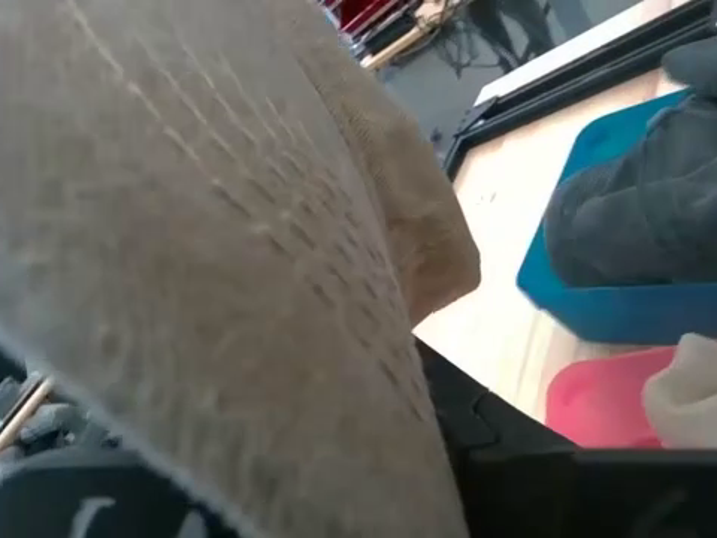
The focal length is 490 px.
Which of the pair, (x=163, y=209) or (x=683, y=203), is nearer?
(x=163, y=209)

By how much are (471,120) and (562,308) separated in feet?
1.59

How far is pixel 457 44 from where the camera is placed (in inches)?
83.20

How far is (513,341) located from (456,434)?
0.37 meters

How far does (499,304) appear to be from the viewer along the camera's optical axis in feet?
1.50

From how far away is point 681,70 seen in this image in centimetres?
31.8

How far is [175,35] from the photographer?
0.07 metres

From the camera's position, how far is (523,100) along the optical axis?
2.260 feet

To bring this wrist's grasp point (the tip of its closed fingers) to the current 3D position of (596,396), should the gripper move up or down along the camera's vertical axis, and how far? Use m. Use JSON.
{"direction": "down", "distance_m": 0.051}

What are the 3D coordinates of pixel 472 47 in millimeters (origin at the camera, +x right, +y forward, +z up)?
(494, 2116, 962)

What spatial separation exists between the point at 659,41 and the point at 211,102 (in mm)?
643

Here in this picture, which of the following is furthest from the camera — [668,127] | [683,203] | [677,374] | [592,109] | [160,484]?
[592,109]

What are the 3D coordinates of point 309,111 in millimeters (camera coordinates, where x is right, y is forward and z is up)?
(-8, 79, 26)

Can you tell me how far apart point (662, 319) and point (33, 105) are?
32.3 cm

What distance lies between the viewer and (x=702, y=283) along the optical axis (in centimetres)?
25.4

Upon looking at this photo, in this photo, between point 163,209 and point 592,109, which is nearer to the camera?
point 163,209

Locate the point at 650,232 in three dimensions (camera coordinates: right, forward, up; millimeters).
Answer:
(155, 260, 19)

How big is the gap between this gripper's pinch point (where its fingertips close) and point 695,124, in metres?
0.29

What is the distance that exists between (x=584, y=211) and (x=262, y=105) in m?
0.27

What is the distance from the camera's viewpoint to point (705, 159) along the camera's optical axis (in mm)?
275

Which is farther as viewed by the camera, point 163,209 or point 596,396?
point 596,396

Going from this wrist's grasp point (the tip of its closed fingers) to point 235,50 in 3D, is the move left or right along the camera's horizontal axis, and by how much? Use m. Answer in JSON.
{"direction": "left", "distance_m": 0.025}

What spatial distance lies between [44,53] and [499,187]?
58.7 cm

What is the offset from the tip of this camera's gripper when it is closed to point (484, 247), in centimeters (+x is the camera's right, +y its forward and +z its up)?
(13.2, 42.6, 4.4)

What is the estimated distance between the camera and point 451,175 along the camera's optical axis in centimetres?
70.0

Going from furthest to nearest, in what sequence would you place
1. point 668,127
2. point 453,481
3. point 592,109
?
point 592,109 > point 668,127 > point 453,481

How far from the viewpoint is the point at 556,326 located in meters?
0.39
